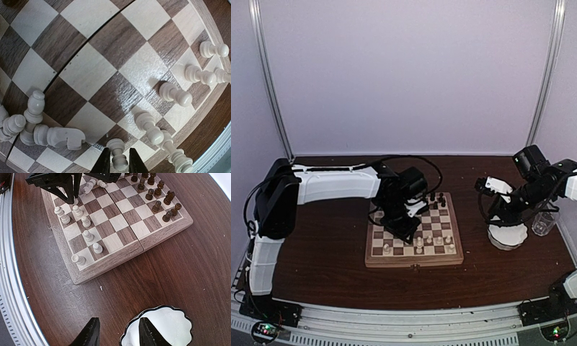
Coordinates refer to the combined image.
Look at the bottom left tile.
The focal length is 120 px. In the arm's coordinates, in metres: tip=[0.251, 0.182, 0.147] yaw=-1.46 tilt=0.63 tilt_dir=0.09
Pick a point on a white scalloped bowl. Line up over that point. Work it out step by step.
White scalloped bowl: at (164, 328)
Spot straight below the gripper: (118, 301)
Offset right in the image ≈ 0.085 m
Offset up in the image ≈ -0.053 m
Image right, in the arm's axes = (cos(yaw), sin(yaw)) = (cos(-1.46), sin(-1.46)) = (0.111, -0.994)
Image up, in the arm's axes = (-sin(yaw), cos(yaw)) = (0.994, 0.111)
Move = offset right · image right + offset up · image up = 0.085 · (0.111, -0.994) + (-0.053) · (0.994, 0.111) = (-0.043, -0.090) m
Goal = tip + move = (0.251, 0.182) + (-0.043, -0.090) = (0.208, 0.092) m
Length of the move = √((-0.043)² + (-0.090)²) = 0.100 m
Already lined up (within 0.02 m)? 0.100 ≥ 0.02, so no
